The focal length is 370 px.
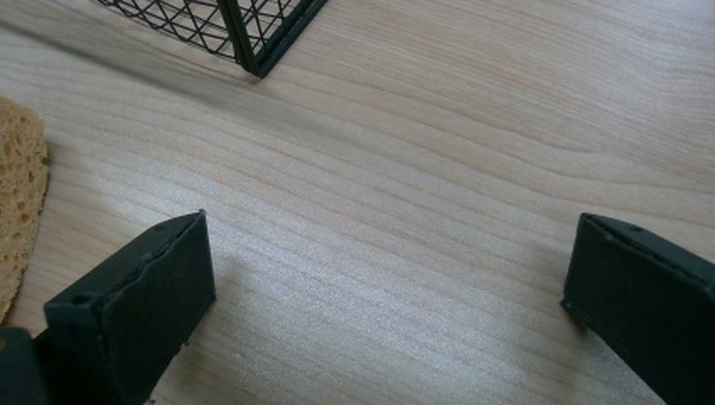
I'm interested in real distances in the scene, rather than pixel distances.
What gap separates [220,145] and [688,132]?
0.503ft

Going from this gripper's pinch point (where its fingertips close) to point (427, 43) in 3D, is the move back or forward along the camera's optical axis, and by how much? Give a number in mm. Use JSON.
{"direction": "forward", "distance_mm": 26}

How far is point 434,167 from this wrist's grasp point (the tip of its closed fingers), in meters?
0.023

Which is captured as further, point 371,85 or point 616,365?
point 371,85

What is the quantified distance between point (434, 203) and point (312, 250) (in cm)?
3.8

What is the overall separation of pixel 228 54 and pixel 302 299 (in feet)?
0.313

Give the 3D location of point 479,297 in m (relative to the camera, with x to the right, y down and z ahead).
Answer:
(0.032, 0.025, 0.096)

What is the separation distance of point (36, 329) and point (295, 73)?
0.346ft

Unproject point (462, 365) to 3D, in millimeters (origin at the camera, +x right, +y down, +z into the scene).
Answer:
(26, 40, 89)

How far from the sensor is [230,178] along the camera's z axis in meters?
0.113

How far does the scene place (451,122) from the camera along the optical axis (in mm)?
122

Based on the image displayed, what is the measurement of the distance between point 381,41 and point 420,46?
0.049ft

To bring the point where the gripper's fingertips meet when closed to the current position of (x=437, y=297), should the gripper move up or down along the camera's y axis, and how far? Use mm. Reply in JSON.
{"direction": "down", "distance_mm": 19}

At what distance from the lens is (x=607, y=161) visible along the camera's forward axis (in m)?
0.115

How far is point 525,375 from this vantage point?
0.088 meters

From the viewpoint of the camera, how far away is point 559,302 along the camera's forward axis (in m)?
0.095

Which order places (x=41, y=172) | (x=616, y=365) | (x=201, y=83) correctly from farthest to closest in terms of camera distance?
(x=201, y=83) → (x=41, y=172) → (x=616, y=365)

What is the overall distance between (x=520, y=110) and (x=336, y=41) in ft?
0.235

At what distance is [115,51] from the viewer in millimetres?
138

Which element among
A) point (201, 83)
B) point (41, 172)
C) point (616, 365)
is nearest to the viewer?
point (616, 365)

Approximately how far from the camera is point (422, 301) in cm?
9.6

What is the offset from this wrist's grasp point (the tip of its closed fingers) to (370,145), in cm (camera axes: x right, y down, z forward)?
(-0.5, -2.4, 0.5)

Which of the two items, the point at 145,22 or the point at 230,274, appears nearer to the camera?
the point at 230,274

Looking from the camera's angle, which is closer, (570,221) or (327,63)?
(570,221)

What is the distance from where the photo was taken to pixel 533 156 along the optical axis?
116 mm

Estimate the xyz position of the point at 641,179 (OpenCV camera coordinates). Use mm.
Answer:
(88, -7, 112)

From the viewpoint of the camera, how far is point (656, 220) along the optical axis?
10.6 cm
